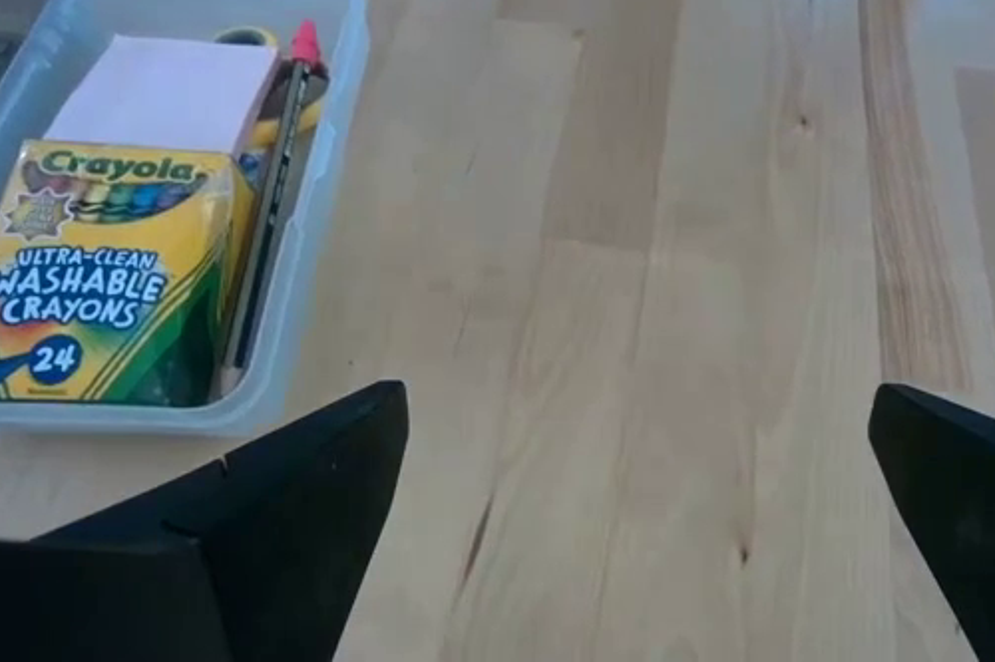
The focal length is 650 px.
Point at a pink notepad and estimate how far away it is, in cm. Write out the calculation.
Location: (170, 92)
Edge pixels: (78, 87), (260, 101)
Apparent size = √((260 − 78)² + (101 − 87)²) = 183 px
Real size ≈ 7.6 cm
Depth = focal length × real size / apparent size = 650 × 7.6 / 183 = 27.0 cm
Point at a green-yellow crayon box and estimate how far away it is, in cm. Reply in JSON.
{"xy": [90, 321], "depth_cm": 21.0}
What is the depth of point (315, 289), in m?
0.259
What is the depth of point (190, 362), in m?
0.220
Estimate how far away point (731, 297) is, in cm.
26.3
